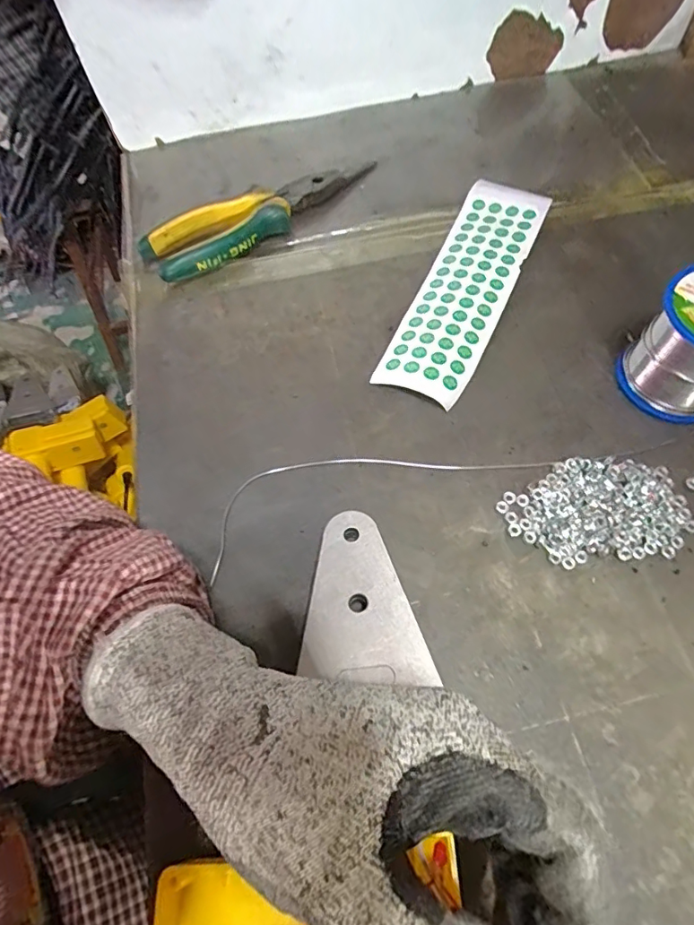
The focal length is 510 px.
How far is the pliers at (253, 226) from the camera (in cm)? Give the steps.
Edges: (141, 261), (375, 165)
True span across the view ≈ 19.4 cm
Span in the image = √((375 − 141)² + (261 − 165)²) = 253 px
Distance = focal length × true span / span in the image = 510 × 19.4 / 253 = 39.1 cm
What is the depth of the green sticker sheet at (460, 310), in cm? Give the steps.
Edges: (519, 189), (412, 391)
True span across the view ≈ 16.1 cm
Span in the image = √((519 − 412)² + (391 − 189)²) = 229 px
Distance = focal length × true span / span in the image = 510 × 16.1 / 229 = 35.9 cm
